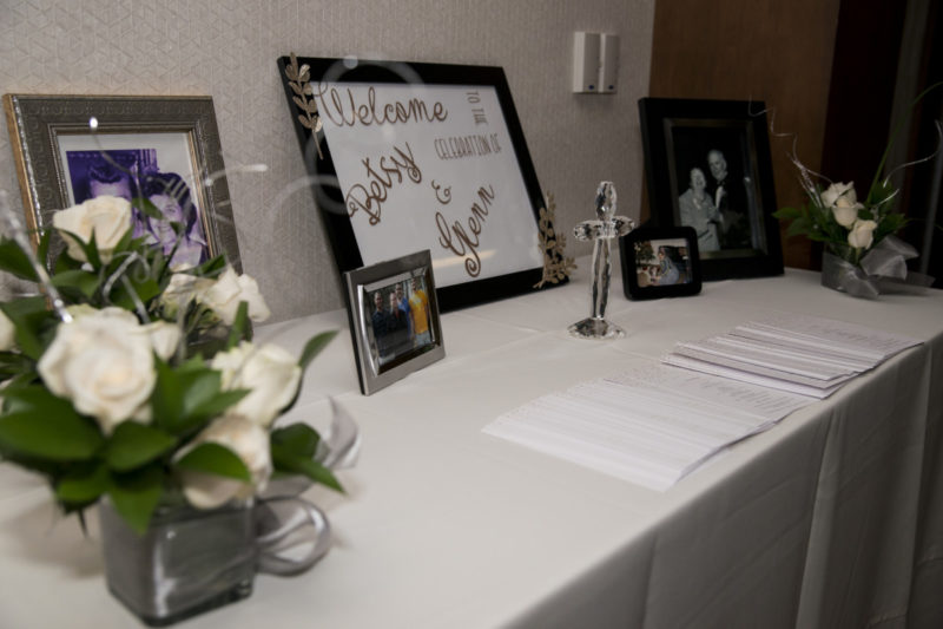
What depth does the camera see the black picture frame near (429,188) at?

Around 2.01 meters.

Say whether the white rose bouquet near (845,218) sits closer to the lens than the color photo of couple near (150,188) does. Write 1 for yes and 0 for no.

0

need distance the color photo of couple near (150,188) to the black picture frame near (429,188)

The distance is about 0.51 meters.

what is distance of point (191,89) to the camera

That's 1.74 meters.

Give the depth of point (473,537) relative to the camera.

1.28 meters or so.

